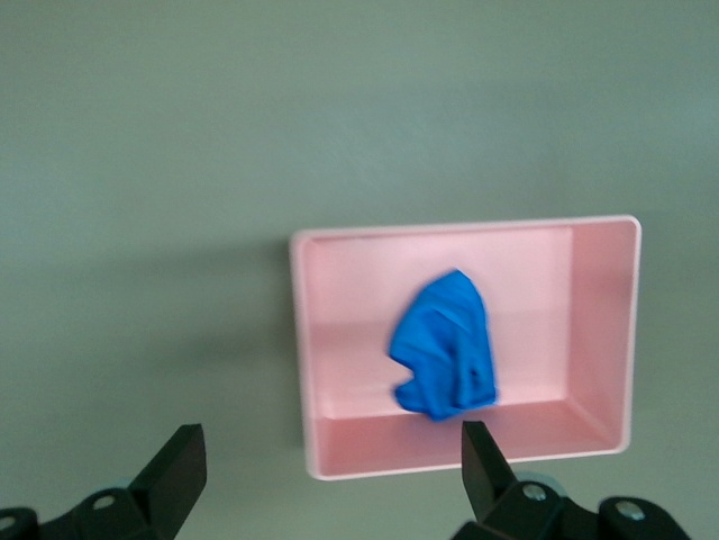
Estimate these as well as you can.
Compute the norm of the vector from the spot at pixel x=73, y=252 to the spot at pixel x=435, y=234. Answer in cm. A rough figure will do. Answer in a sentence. The spot at pixel x=73, y=252 and the spot at pixel x=435, y=234 are 39 cm apart.
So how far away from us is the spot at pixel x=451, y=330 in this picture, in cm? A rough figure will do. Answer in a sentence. The camera is separated from the spot at pixel x=451, y=330 by 47 cm.
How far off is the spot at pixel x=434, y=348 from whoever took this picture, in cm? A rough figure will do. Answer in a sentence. The spot at pixel x=434, y=348 lies at roughly 48 cm from the camera.
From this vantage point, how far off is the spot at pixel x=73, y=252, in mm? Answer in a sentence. The spot at pixel x=73, y=252 lies at roughly 462 mm from the camera.
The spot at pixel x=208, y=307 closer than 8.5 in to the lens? No
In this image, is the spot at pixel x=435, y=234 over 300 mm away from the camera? Yes
